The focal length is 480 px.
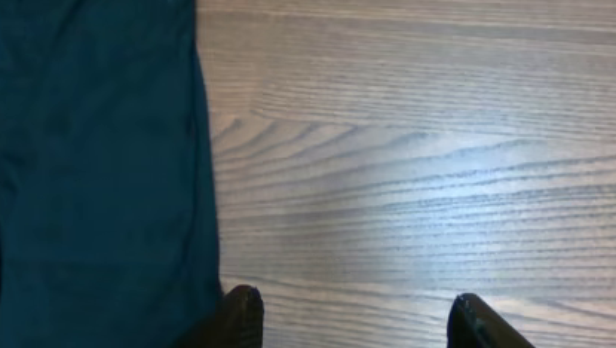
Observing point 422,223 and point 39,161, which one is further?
point 39,161

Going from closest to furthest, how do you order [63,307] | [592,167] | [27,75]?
[592,167] → [63,307] → [27,75]

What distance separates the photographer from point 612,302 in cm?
33.9

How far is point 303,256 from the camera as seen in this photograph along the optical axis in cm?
37.2

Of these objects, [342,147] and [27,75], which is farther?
[27,75]

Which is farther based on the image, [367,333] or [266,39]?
[266,39]

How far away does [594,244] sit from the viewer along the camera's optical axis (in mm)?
344

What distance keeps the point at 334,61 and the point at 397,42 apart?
53 millimetres

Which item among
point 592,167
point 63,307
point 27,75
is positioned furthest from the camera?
point 27,75

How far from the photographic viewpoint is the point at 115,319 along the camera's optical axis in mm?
371

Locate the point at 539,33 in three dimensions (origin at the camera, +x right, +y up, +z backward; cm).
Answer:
(18.8, 11.4, -36.7)

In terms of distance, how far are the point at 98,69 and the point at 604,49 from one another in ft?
1.33

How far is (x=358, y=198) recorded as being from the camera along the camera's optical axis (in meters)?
0.37

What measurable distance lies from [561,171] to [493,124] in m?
0.06

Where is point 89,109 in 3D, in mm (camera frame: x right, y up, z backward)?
(-169, 51, -393)

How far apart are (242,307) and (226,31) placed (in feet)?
1.15

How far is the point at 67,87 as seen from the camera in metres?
0.40

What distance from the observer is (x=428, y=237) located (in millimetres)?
361

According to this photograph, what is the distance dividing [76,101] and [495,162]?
0.33m

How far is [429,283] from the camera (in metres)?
0.36

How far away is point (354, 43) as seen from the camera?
386 millimetres

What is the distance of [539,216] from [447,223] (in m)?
0.07

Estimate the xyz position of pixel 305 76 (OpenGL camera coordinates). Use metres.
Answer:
(-0.002, 0.079, -0.388)
